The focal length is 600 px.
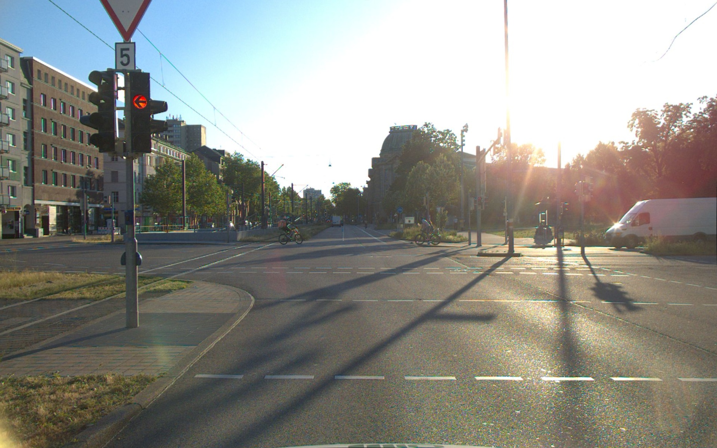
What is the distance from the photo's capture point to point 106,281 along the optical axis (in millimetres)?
15980

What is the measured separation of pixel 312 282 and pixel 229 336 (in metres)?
7.01

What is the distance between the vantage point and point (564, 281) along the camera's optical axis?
15.8 metres

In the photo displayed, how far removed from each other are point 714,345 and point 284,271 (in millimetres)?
12800

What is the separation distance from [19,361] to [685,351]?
25.3 feet

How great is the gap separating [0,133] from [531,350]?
73.2m

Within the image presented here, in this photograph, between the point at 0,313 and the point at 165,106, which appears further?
the point at 0,313

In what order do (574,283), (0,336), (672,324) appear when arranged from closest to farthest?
(0,336), (672,324), (574,283)

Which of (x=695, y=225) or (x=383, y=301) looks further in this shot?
(x=695, y=225)

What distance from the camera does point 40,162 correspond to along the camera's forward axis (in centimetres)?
7441

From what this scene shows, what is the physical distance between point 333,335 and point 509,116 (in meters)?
21.1

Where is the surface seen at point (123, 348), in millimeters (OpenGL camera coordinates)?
(-2865, -1451, -7161)

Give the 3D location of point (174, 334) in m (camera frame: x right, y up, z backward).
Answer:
(-2.55, -1.46, -8.11)

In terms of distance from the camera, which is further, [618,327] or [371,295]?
[371,295]

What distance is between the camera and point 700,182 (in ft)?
231

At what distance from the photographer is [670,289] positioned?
14477mm

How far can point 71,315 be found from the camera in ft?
33.5

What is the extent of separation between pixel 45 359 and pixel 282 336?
111 inches

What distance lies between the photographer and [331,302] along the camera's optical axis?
11475mm

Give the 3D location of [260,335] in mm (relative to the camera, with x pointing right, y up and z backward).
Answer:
(-1418, -1496, -8228)

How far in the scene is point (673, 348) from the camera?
7.48 m

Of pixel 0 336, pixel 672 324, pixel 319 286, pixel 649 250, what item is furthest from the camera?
pixel 649 250

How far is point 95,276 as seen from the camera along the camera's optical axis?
1693 cm
